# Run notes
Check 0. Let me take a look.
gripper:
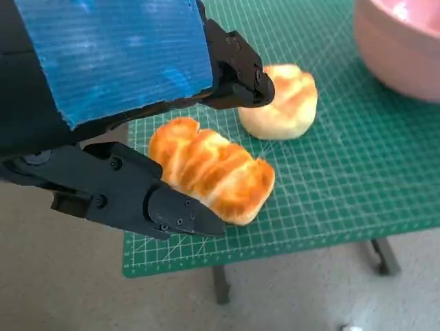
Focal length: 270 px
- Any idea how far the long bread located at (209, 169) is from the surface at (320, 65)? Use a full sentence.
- The 3D distance between the long bread located at (209, 169) and the surface at (320, 65) comes to 21.8 centimeters.
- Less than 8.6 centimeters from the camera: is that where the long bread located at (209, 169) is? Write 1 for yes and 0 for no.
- 0
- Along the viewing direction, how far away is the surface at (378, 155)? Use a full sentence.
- From the lens, the surface at (378, 155) is about 24.9 centimeters away.
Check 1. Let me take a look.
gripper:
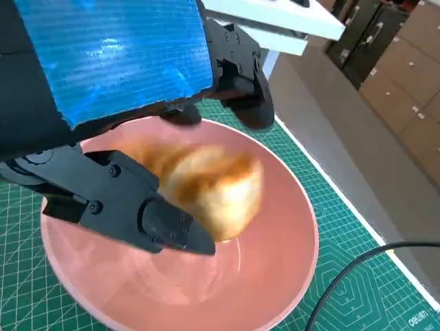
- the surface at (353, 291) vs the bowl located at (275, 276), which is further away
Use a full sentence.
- Of the surface at (353, 291) and the bowl located at (275, 276), the more distant from the viewpoint is the surface at (353, 291).
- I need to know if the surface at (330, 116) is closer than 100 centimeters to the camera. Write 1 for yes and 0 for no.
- 0
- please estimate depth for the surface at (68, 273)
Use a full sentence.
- In this image, the depth of the surface at (68, 273) is roughly 14.0 centimeters.
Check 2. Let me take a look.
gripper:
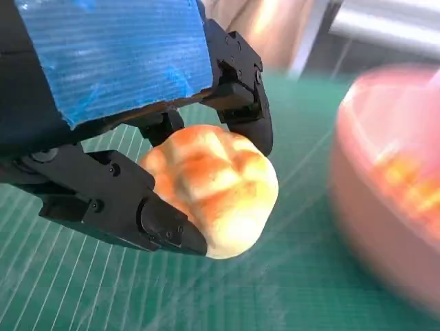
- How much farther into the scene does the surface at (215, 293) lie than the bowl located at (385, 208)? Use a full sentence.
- Seen from the camera, the surface at (215, 293) lies further off than the bowl located at (385, 208) by about 4.5 centimeters.
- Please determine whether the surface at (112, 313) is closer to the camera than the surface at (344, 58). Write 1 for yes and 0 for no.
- 1
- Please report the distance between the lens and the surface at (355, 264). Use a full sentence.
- The surface at (355, 264) lies at roughly 20.6 centimeters from the camera.
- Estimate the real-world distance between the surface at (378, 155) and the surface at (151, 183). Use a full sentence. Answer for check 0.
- The Euclidean distance from the surface at (378, 155) to the surface at (151, 183) measures 23.2 centimeters.
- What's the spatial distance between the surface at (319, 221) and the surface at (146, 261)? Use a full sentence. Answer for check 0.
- The distance from the surface at (319, 221) to the surface at (146, 261) is 14.2 centimeters.
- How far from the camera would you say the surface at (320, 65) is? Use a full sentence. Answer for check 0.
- In camera coordinates, the surface at (320, 65) has a depth of 31.7 centimeters.
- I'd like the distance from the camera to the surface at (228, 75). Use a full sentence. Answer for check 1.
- The z-distance from the camera to the surface at (228, 75) is 11.7 centimeters.
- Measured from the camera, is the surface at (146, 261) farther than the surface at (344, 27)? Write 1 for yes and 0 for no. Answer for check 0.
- 0
